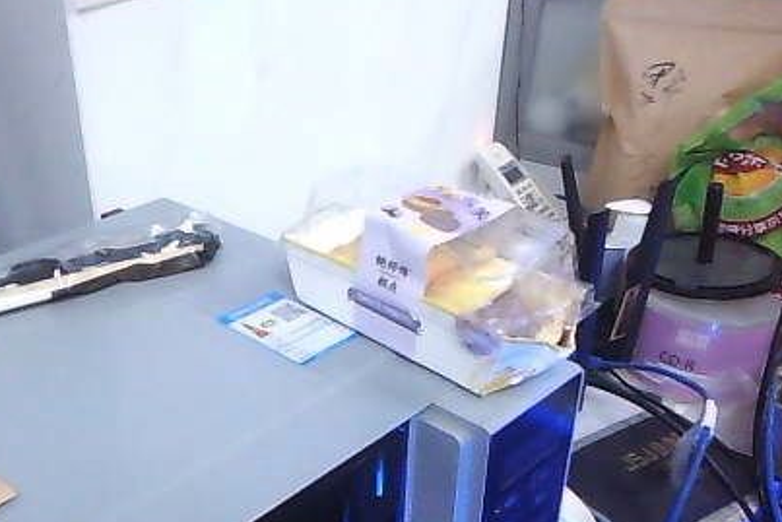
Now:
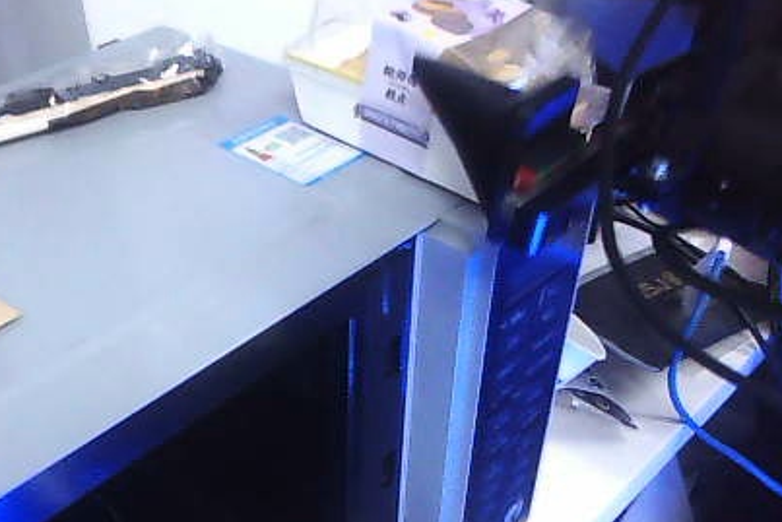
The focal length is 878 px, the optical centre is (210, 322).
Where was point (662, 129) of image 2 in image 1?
moved
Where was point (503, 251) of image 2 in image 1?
[495, 437]
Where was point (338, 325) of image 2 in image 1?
[333, 510]
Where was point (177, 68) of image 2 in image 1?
[177, 243]
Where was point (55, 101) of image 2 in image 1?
[59, 273]
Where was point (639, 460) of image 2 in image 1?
out of view
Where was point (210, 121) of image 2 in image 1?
[208, 294]
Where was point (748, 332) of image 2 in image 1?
[736, 505]
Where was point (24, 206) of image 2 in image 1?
[24, 378]
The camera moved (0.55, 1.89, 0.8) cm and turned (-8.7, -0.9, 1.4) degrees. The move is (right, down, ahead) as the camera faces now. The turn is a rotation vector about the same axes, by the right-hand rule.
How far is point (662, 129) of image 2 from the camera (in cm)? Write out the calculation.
Match in image 1: it moved, so can't triangulate
Depth ≈ 30.6 cm
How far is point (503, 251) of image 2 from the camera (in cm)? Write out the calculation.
Match in image 1: (495, 437)
Lens distortion: small
Without the rotation = (495, 437) rotated by (8.7, 0.9, -1.4) degrees = (509, 296)
Disparity in y = 296 - 251 = 45 px
Pixels from centre = 296 - 322 = -26 px
Depth = (focal length * move down - pixels from centre * move ahead) / disparity = (878 * 1.89 - (-26) * 0.8) / 45 = (1659.42 - (-20.8)) / 45 = 1680.22 / 45 = 37.3 cm
